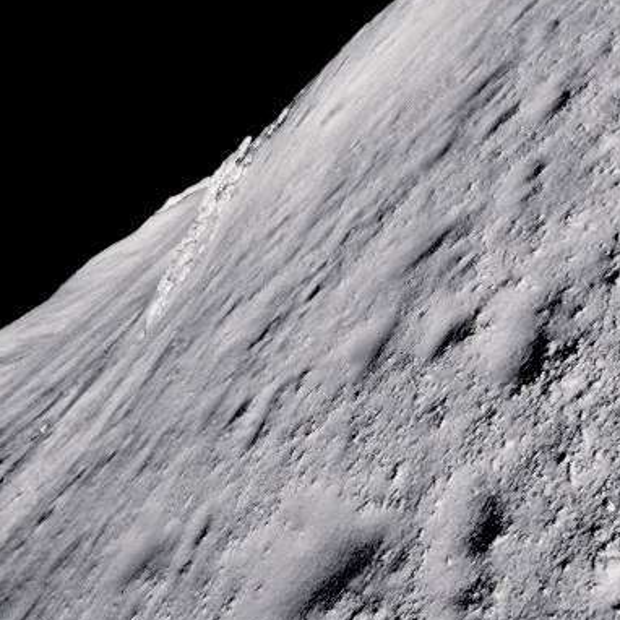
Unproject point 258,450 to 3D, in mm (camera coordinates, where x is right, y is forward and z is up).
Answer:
(-669, 6792, -1804)

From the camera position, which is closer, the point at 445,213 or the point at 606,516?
the point at 606,516

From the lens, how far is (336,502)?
4.87m

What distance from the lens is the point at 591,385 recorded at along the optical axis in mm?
3587

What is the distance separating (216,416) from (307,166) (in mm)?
9029

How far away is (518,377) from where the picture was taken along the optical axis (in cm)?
414

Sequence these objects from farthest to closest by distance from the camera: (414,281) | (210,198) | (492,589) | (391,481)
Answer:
(210,198)
(414,281)
(391,481)
(492,589)

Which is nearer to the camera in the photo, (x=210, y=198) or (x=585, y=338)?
(x=585, y=338)

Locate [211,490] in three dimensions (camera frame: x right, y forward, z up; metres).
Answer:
(-1.34, 7.10, -2.43)

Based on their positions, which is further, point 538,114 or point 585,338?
point 538,114

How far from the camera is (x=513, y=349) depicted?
437 cm

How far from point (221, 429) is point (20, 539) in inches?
406

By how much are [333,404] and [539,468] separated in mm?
2854

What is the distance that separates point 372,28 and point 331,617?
1964 centimetres

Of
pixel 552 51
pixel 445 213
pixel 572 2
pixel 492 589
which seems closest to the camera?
pixel 492 589

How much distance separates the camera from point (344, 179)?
1207 centimetres

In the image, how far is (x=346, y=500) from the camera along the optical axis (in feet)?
15.7

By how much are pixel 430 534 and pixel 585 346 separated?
1.76 m

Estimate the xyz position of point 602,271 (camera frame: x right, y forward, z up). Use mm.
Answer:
(2321, 4166, 313)

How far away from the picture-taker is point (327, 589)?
4.25 metres

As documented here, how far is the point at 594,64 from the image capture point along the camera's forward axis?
6571mm

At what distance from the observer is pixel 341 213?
1071 centimetres

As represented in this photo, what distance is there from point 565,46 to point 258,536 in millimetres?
7860
